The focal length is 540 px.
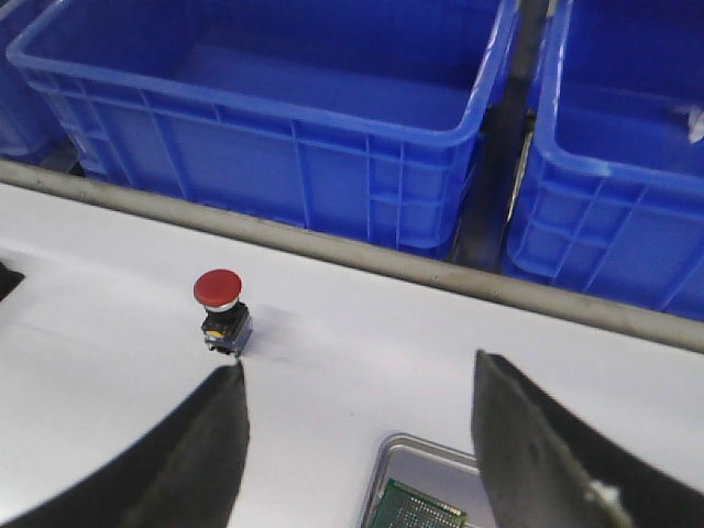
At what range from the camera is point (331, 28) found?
0.708m

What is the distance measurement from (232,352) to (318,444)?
114 mm

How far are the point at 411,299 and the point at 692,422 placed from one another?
0.244 metres

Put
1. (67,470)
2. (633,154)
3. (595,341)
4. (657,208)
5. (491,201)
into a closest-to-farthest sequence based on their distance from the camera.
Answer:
(657,208) < (67,470) < (595,341) < (491,201) < (633,154)

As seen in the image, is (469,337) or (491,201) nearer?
(469,337)

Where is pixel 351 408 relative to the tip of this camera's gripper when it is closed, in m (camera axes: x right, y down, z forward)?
(-0.001, 0.095, 0.324)

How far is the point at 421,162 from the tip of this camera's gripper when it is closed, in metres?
0.326

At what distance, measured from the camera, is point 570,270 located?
18.42 inches

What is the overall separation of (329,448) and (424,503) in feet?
0.261

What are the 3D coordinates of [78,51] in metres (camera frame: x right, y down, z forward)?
(-0.274, -0.203, 0.555)

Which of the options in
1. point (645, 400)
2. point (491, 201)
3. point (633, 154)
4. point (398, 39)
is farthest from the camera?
point (398, 39)

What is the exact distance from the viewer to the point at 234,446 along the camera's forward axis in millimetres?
103

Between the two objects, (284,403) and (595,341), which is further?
(595,341)

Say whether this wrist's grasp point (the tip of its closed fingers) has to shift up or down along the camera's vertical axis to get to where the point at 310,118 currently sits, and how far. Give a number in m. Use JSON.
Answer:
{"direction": "up", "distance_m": 0.135}

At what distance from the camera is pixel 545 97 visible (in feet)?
1.362

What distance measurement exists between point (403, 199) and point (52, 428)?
0.337 metres

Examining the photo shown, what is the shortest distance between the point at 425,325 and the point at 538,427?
418mm

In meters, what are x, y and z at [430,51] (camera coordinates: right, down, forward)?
(0.104, -0.253, 0.687)

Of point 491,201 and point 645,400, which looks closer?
point 645,400

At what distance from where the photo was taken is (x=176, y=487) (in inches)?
2.95

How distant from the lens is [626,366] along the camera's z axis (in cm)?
46.6

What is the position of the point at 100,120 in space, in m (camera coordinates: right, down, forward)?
(-0.232, -0.123, 0.512)

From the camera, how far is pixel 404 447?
0.415 m

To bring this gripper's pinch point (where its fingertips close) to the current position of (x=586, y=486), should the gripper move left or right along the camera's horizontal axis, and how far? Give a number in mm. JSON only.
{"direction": "right", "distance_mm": 26}

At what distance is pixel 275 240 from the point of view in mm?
562

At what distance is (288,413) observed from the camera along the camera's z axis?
43.7 cm

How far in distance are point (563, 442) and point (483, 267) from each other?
1.413 ft
